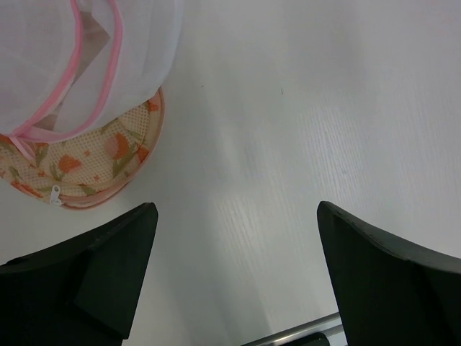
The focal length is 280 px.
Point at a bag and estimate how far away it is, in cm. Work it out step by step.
Position in the image: (108, 155)
Edge pixels: (9, 182), (157, 138)
Size in the image = √((157 - 9)² + (182 - 138)²) = 154 px
True size ≈ 15.3 cm
Distance from the camera = focal length × true size / size in the image = 280 × 15.3 / 154 = 27.8 cm
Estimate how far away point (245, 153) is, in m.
0.31
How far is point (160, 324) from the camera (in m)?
0.32
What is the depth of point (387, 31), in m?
0.30
